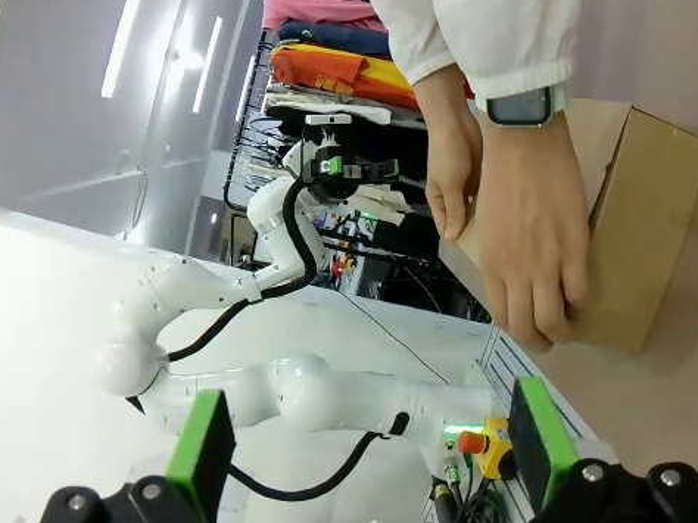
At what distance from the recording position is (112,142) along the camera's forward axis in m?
3.523

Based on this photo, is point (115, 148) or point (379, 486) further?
point (115, 148)

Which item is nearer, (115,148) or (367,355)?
(367,355)

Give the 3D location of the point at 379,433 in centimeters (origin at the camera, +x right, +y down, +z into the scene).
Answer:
(5.8, 33.8, 100.5)

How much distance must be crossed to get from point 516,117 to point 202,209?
6.725 meters

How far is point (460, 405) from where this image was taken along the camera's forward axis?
921mm

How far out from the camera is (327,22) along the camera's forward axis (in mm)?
1984

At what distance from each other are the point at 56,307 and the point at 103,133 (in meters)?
1.812

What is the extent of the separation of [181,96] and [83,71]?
7.133 ft

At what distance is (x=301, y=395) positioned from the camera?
86.7cm

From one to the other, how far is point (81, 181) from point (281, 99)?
74.09 inches

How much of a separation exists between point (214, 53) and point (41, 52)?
352.3 centimetres

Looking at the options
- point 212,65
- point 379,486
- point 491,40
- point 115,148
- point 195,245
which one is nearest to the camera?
point 491,40

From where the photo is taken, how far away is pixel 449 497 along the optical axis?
3.181 feet

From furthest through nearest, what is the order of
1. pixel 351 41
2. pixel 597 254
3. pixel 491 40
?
pixel 351 41
pixel 597 254
pixel 491 40

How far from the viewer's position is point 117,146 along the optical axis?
11.945 ft

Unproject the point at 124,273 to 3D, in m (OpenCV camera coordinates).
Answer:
(-0.874, 0.051, 1.949)

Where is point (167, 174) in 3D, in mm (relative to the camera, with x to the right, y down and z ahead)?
(-1840, -865, 5115)

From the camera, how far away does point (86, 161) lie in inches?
124.20

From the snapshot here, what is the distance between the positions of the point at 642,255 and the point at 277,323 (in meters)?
1.723

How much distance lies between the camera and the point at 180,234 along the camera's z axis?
6.178 metres

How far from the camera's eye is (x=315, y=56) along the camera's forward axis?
1.914 m
